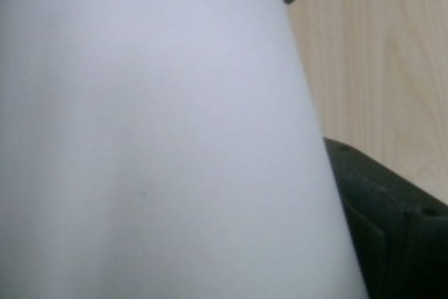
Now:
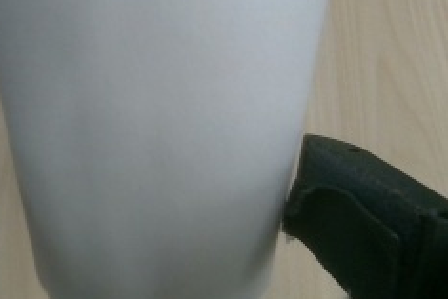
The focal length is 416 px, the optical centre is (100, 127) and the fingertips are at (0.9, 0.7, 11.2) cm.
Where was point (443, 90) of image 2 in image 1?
out of view
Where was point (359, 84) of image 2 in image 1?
[366, 65]
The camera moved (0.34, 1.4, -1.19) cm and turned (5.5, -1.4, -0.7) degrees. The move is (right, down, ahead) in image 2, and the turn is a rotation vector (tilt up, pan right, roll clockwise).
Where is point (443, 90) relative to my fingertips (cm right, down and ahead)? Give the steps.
Same point in image 1: out of view, so can't triangulate
Depth ≈ 24.4 cm
Right of the camera ≈ 20.4 cm
Down from the camera ≈ -2.2 cm
From the fingertips = (right, down, depth) - fingertips = (20.4, -2.2, 24.4) - (0.9, 0.7, 11.2) = (19.5, -2.9, 13.2) cm
If I closed now, would that point be between the fingertips? no
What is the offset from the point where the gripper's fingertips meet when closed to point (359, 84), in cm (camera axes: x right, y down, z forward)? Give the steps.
Same point in image 1: (366, 65)
Lens distortion: small
Corrected for the turn = (366, 65) rotated by (-5.5, 1.4, 0.7) degrees = (378, 108)
Shift in y = 108 - 84 = 24 px
Pixels from centre = 108 - 127 = -19 px
Depth = (focal length · move down - pixels from centre · move ahead) / shift = (416 · 1.4 - (-19) · (-1.19)) / 24 = (582.4 - 22.61) / 24 = 559.79 / 24 = 23.3 cm
Right of the camera = (x - centre x) · depth / focal length = (359 - 100) · 23.3 / 416 = 14.5 cm
Down from the camera = (y - centre y) · depth / focal length = (84 - 127) · 23.3 / 416 = -2.4 cm
From the fingertips = (right, down, depth) - fingertips = (14.5, -2.4, 23.3) - (0.9, 0.7, 11.2) = (13.6, -3.1, 12.1) cm
If I closed now, would that point be between the fingertips? no
